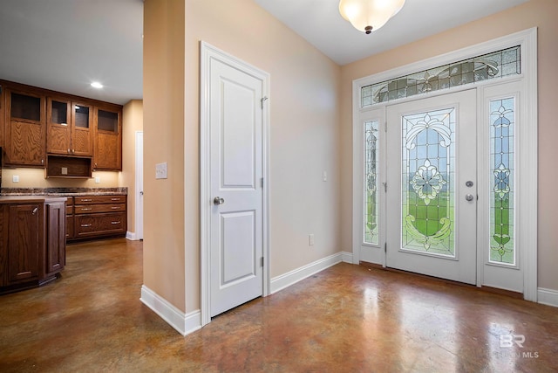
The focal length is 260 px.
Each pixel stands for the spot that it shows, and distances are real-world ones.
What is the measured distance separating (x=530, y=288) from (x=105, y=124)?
22.1ft

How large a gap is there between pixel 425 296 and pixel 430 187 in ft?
3.89

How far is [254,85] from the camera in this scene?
2383 mm

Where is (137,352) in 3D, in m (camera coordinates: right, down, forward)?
(-0.88, 1.02, 1.62)

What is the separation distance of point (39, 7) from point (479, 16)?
167 inches

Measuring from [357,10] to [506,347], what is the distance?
2396 mm

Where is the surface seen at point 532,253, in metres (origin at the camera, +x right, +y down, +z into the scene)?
(2.28, 0.60, 2.36)

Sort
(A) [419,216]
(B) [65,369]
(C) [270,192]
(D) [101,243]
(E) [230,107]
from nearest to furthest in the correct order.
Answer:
(B) [65,369] → (E) [230,107] → (C) [270,192] → (A) [419,216] → (D) [101,243]

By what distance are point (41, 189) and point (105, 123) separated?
5.28ft

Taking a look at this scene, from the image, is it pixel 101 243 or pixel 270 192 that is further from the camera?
pixel 101 243

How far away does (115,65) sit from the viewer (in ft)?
12.1

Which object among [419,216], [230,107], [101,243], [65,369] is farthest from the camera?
[101,243]

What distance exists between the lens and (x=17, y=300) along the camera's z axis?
2.39 m

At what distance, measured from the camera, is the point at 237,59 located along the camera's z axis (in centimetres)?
222

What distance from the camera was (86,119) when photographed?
4.99 m

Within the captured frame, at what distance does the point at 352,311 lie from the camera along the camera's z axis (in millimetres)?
2154

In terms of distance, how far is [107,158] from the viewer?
5203 millimetres

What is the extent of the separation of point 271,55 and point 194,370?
8.56ft

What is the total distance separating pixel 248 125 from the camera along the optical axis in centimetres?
231

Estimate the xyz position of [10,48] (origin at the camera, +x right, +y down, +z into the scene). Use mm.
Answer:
(-3257, -1674, 3193)

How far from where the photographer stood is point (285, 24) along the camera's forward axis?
275 centimetres

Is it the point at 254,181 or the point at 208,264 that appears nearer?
the point at 208,264

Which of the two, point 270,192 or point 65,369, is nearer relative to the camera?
point 65,369
